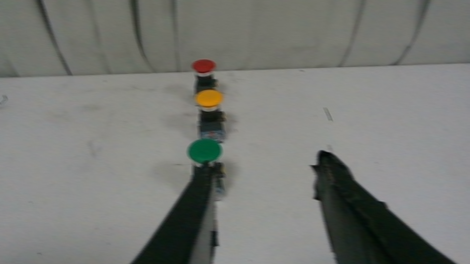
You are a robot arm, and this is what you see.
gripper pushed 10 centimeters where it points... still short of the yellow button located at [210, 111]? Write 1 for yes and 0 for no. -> 1
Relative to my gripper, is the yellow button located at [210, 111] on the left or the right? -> For the yellow button located at [210, 111], it's left.
